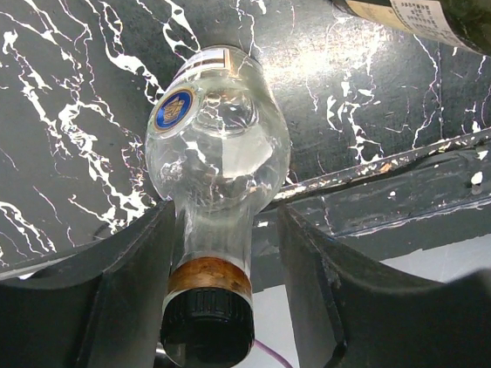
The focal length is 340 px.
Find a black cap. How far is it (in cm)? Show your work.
Pixel: (207, 321)
Edges: (161, 329), (253, 329)
Apparent size = 253 - 161 = 92 px
True size ~ 3.1 cm
Depth = focal length * true size / apparent size = 340 * 3.1 / 92 = 11.5 cm
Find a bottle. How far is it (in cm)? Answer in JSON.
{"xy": [217, 144], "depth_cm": 16.9}
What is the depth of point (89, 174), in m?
0.365
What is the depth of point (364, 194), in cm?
38.3
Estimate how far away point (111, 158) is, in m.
0.355
